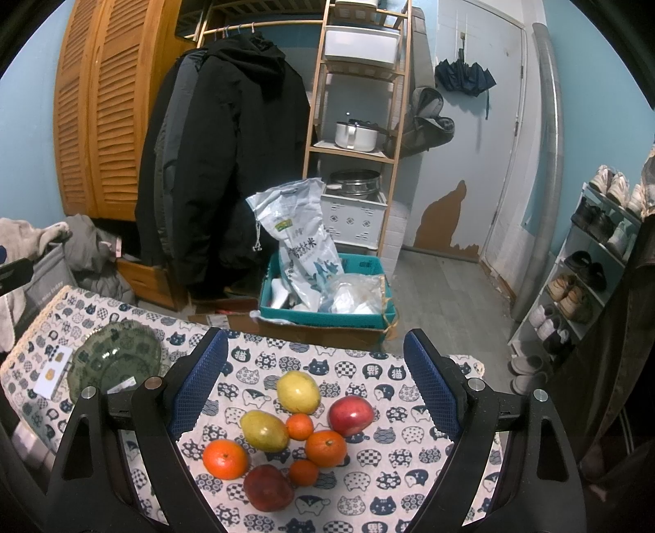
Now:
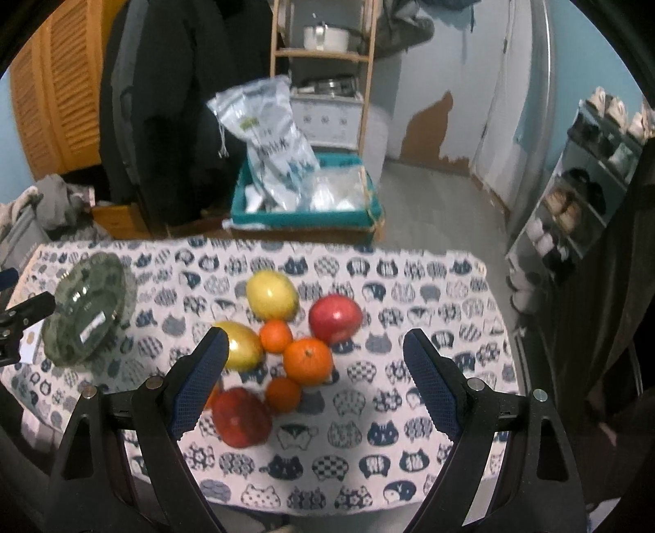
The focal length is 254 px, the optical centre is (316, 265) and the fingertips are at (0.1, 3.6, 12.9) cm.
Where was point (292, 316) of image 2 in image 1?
[314, 411]
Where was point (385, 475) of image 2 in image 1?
out of view
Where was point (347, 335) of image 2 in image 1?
[359, 429]
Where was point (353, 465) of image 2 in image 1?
[356, 528]
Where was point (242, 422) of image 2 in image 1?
[267, 492]
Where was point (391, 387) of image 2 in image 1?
[392, 470]
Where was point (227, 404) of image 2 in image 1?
[259, 478]
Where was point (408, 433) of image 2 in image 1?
[404, 506]
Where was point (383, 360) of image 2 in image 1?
[388, 448]
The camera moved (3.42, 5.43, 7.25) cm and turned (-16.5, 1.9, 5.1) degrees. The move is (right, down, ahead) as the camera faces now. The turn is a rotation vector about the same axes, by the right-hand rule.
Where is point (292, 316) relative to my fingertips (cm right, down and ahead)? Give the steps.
In image 1: (314, 411)
Lens distortion: too large to triangulate
Depth by eye ≈ 35.3 cm
Right of the camera ≈ -3.4 cm
Down from the camera ≈ 7.3 cm
From the fingertips = (right, down, depth) − fingertips = (-3.4, 7.3, 35.3) − (0.1, 3.6, 12.9) = (-3.5, 3.7, 22.4) cm
Between the fingers? no
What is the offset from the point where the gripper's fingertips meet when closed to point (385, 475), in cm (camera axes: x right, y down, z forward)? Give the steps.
In image 1: out of view, so can't triangulate
Depth by eye ≈ 21.1 cm
Right of the camera ≈ 8.0 cm
Down from the camera ≈ 24.4 cm
From the fingertips = (right, down, depth) − fingertips = (8.0, 24.4, 21.1) − (0.1, 3.6, 12.9) = (7.9, 20.8, 8.2) cm
Between the fingers? no
